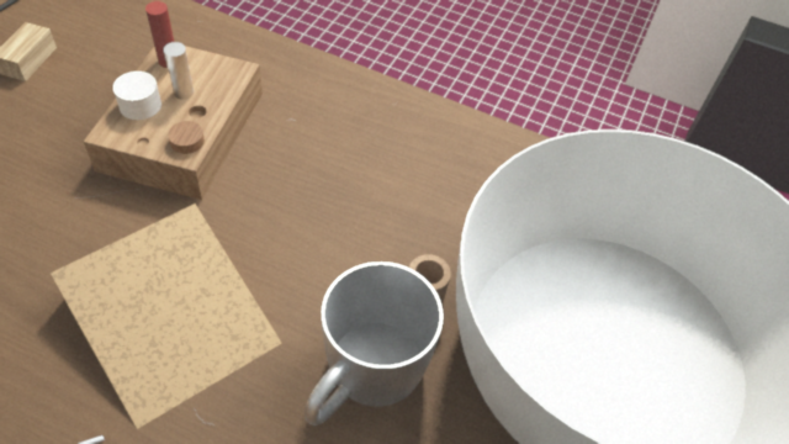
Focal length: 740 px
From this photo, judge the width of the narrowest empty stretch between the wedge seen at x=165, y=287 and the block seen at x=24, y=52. roughly 0.248 m
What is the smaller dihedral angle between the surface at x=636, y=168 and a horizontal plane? roughly 83°
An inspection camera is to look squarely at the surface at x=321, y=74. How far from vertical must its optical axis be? roughly 0°
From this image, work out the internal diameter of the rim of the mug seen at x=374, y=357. roughly 0.077 m
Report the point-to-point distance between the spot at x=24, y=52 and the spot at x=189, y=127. roughly 0.208 m
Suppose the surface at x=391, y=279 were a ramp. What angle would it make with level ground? roughly 89°
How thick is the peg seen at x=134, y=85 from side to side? roughly 0.035 m
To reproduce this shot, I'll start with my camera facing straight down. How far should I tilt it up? roughly 37°
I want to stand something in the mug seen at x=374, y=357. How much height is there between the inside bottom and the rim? roughly 0.073 m
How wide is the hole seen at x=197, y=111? roughly 0.016 m
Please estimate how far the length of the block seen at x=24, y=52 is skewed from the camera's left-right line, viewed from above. roughly 73°
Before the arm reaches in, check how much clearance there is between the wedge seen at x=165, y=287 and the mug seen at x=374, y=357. roughly 0.039 m
